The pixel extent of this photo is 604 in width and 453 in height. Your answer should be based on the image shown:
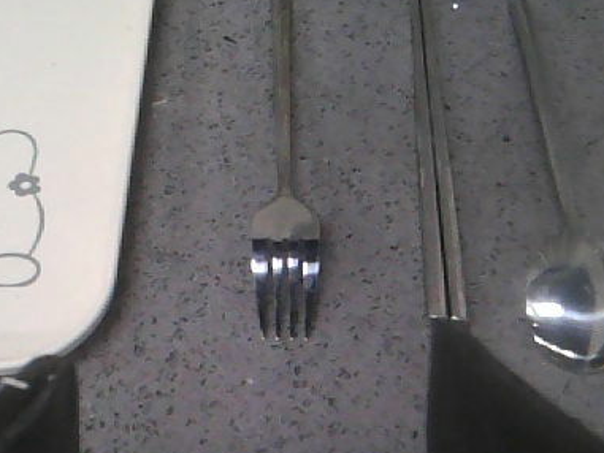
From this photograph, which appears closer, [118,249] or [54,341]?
[54,341]

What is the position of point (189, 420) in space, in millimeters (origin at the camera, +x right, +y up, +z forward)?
(-35, -61, 247)

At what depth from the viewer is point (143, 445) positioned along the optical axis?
24.1cm

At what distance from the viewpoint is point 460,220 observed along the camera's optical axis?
0.297m

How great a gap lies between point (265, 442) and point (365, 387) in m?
0.037

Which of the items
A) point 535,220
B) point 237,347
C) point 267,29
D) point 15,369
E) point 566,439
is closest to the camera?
point 566,439

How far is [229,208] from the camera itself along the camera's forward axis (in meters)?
0.293

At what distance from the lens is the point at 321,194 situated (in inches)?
11.79

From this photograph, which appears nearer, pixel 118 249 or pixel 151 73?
pixel 118 249

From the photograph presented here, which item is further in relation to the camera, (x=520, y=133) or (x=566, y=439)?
(x=520, y=133)

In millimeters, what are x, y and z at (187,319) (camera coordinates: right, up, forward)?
(-39, -32, 266)

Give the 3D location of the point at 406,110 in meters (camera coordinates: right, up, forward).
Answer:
(0.043, 0.048, 0.326)

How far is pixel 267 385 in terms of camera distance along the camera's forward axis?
0.836 ft

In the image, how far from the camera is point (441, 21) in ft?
1.175

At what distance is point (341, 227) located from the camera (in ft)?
0.956

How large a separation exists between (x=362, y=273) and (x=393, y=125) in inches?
2.83

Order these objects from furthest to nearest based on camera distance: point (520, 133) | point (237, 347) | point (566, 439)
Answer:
point (520, 133)
point (237, 347)
point (566, 439)

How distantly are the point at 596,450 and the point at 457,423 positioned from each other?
0.023 meters

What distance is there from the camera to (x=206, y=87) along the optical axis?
0.326m

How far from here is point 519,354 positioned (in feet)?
0.878

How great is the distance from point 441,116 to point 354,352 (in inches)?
4.42

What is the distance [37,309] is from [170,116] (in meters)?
0.099

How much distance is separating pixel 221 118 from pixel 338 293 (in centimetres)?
9.2
